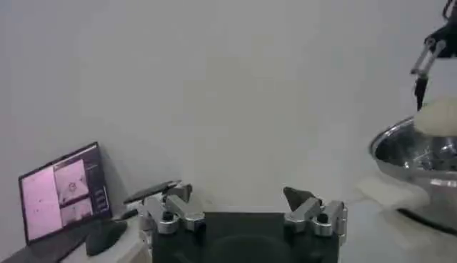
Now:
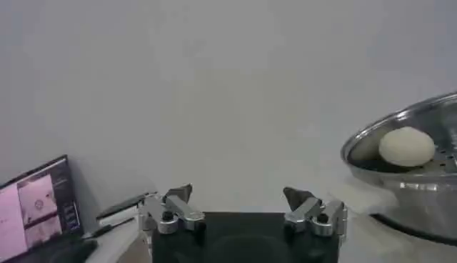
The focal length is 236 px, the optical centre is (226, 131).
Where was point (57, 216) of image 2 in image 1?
[88, 198]
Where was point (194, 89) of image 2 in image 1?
[220, 82]
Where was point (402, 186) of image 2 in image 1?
[432, 182]
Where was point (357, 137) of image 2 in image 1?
[386, 134]
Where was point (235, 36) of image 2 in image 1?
[262, 31]
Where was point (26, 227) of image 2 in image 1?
[61, 207]
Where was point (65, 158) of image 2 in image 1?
[96, 145]
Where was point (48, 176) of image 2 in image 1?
[81, 161]
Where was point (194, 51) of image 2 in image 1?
[221, 45]
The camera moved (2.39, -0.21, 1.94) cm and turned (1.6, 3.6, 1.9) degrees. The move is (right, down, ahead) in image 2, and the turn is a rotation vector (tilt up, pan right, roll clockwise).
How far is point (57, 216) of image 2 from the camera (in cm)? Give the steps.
Same point in image 1: (88, 198)
Lens distortion: small
Without the rotation = (88, 198) rotated by (-1.6, -3.6, -1.9) degrees = (69, 213)
Shift in x = 69 − 57 = 12 px
Pixels from centre = 69 − 226 = -157 px
Depth = (focal length × move right − pixels from centre × move ahead) / shift = (236 × 2.39 − (-157) × 1.94) / 12 = (564.04 − (-304.58)) / 12 = 868.62 / 12 = 72.4 cm
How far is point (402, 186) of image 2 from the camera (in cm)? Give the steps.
Same point in image 1: (432, 182)
Lens distortion: small
Without the rotation = (432, 182) rotated by (-1.6, -3.6, -1.9) degrees = (410, 180)
Shift in x = 410 − 402 = 8 px, too small to triangulate
Depth by eye ≈ 24.1 cm
